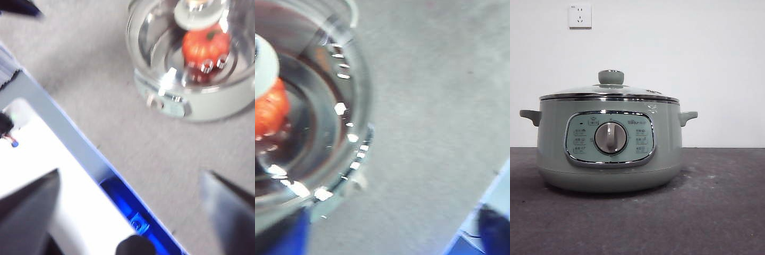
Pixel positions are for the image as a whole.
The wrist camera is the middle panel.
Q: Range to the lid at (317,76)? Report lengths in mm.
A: 434 millimetres.
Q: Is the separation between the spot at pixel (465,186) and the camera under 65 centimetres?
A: Yes.
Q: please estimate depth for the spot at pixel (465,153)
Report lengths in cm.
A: 49.6 centimetres.
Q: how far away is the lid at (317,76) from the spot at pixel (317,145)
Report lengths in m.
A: 0.085 metres.
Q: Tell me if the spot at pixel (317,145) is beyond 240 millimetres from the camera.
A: Yes.
